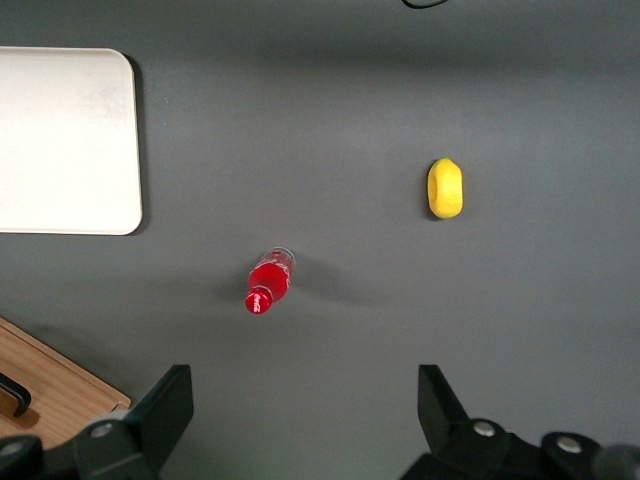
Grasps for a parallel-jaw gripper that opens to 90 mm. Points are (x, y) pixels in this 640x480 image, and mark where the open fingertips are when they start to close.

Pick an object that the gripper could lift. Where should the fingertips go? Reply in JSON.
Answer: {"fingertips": [[256, 264], [259, 323]]}

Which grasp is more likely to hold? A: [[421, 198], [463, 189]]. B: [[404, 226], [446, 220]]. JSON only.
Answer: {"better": "A", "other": "finger_hits_object"}

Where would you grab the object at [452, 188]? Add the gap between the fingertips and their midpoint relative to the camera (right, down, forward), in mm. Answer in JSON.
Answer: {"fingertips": [[422, 200], [463, 180]], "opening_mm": 66, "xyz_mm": [174, -74, 564]}

